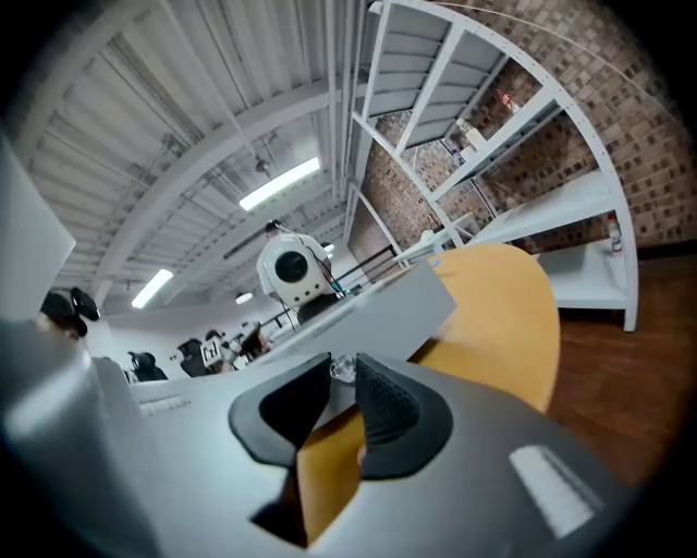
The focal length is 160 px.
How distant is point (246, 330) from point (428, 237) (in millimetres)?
1434

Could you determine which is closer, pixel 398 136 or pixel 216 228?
pixel 398 136

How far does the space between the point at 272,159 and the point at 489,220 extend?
2775 mm

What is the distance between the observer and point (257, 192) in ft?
5.79

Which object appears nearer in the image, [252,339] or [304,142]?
[252,339]

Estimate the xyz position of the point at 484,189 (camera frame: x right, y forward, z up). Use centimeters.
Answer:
(114.9, 106.2, 72.7)

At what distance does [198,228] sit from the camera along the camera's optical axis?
2.15 meters

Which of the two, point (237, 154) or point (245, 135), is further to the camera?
point (237, 154)

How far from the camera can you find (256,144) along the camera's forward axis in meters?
1.58

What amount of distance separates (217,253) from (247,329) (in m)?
3.31

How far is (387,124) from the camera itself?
1.50 m

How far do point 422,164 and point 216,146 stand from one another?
212.8cm

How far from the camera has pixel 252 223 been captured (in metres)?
2.80

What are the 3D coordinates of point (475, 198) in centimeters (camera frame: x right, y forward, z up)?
(117.5, 121.7, 70.4)

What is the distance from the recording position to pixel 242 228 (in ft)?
9.13

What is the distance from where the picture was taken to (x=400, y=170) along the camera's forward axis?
1872 mm

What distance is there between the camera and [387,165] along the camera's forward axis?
6.607 ft

